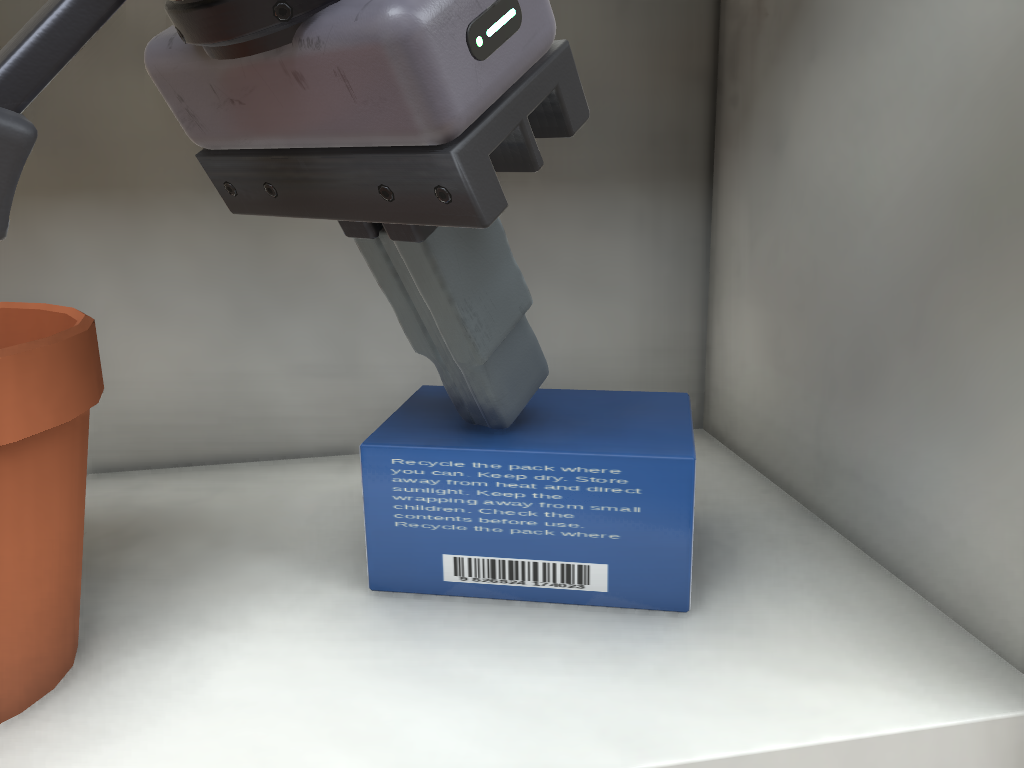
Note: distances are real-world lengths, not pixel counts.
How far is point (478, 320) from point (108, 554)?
0.164 meters

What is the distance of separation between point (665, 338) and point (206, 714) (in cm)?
27.1

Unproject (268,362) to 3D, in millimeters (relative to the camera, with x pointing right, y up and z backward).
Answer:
(-108, 10, -385)

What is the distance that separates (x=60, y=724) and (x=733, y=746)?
0.531ft

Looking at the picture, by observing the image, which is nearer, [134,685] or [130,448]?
[134,685]

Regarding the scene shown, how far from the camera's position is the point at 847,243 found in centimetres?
29.5

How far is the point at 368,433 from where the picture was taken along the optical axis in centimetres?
40.1

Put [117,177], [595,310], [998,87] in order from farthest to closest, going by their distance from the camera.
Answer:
1. [595,310]
2. [117,177]
3. [998,87]

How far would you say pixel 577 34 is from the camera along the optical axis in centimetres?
37.4

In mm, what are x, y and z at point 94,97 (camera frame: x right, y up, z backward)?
(-167, 114, -347)

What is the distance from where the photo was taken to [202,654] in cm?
24.1

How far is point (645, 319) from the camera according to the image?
1.351 ft

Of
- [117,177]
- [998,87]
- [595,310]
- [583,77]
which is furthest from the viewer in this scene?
[595,310]

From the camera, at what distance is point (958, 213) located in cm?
24.0

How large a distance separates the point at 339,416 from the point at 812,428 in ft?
0.671

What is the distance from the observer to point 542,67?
196 mm

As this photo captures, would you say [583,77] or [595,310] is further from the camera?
[595,310]

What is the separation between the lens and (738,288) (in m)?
0.381

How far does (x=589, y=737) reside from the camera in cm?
20.4

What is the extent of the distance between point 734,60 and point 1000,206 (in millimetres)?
177

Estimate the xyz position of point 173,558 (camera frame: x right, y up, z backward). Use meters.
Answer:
(-0.117, -0.060, -0.300)

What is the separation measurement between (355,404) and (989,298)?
10.28 inches
